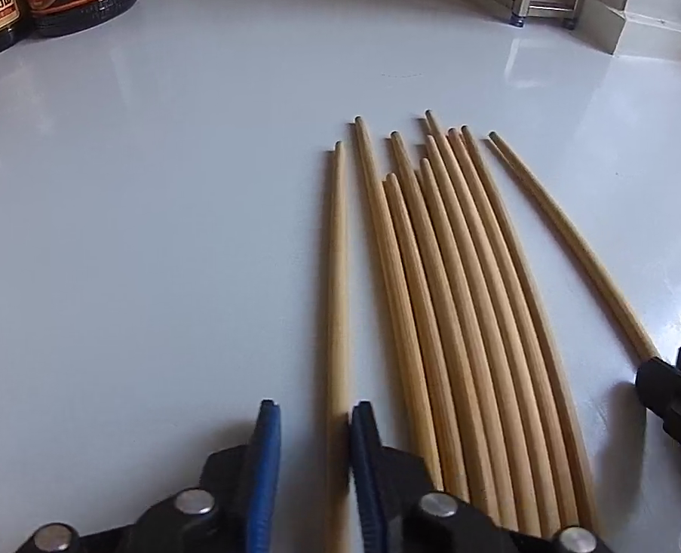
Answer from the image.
Which of point column 68, row 162 or point column 129, row 465 is the shorter distance from the camera? Point column 129, row 465
What's the depth of point column 19, row 379 in this frame? A rough figure will do. Roughly 127 mm
dist point column 387, row 167 to point column 68, row 162? A rough figure will do. Roughly 153 mm
